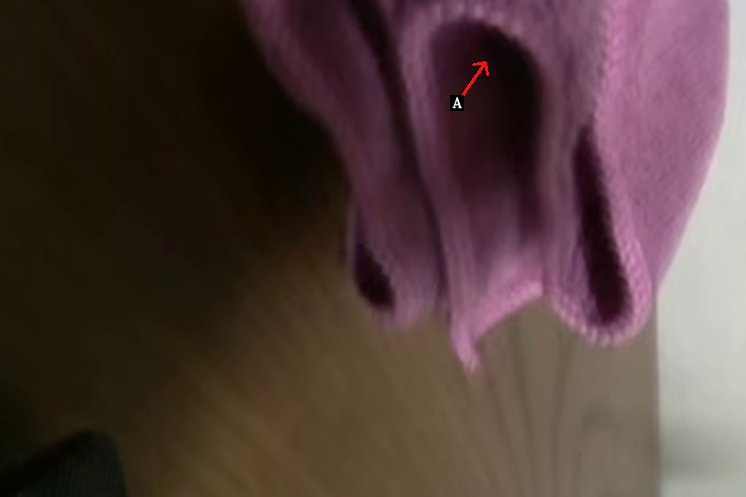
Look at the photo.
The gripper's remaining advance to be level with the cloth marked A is 38 mm.
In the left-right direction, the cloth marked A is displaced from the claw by 7 mm to the right.
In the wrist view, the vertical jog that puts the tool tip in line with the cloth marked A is 45 mm up.
